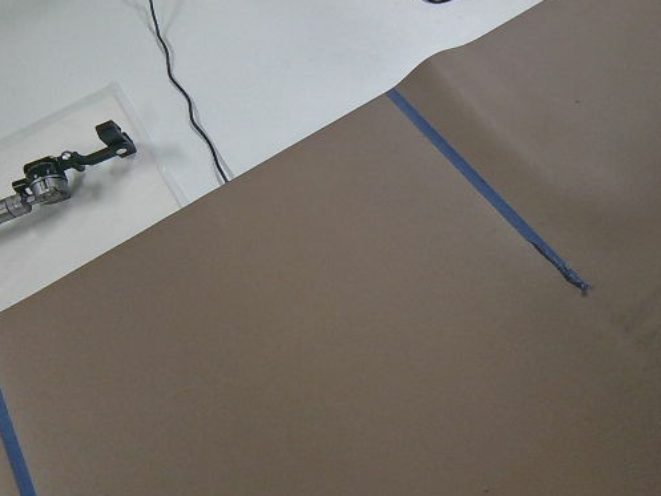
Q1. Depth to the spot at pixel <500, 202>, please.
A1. The depth is 49.1 cm.

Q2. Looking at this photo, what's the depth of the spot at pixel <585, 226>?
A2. Its depth is about 46.8 cm.

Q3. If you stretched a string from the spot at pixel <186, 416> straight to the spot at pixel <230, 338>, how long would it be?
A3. My estimate is 6.4 cm.

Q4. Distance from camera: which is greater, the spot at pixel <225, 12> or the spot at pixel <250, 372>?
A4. It's the spot at pixel <225, 12>.

